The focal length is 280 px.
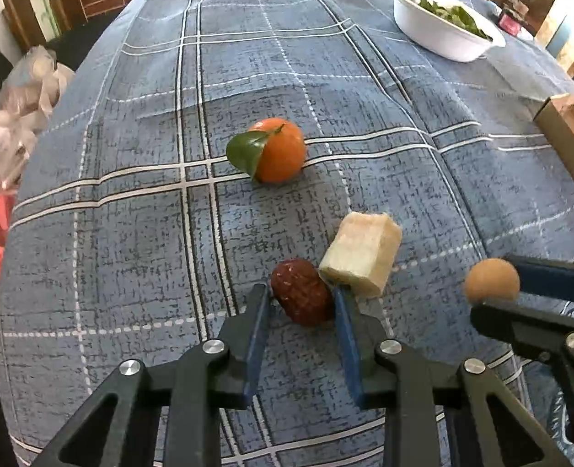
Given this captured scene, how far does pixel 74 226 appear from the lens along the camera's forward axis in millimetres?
129

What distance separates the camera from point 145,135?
0.16 meters

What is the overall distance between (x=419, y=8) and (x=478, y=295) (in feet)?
0.83

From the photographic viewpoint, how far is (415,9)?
0.19 meters

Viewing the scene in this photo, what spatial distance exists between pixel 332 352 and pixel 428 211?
0.10 m

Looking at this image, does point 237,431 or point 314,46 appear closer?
point 237,431

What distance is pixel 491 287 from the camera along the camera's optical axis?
0.09m

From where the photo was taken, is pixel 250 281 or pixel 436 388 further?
pixel 250 281

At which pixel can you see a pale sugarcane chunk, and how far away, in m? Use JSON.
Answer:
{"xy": [362, 252], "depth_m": 0.115}

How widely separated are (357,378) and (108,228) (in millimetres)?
138

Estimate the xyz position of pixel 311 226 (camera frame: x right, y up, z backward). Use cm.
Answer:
(1.3, 0.4, -14.3)

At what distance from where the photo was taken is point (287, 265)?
123 mm

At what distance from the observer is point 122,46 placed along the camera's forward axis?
19.3cm

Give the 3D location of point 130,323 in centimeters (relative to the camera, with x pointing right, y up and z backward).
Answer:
(-7.6, -4.4, -11.6)

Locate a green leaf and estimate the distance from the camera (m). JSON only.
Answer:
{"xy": [247, 151], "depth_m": 0.126}

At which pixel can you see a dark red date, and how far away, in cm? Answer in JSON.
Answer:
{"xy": [300, 297], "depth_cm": 11.6}

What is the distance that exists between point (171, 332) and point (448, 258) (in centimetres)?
14.9

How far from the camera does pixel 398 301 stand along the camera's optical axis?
0.13 meters

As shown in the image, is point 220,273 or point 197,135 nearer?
point 220,273

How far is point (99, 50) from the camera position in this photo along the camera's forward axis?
0.20 meters
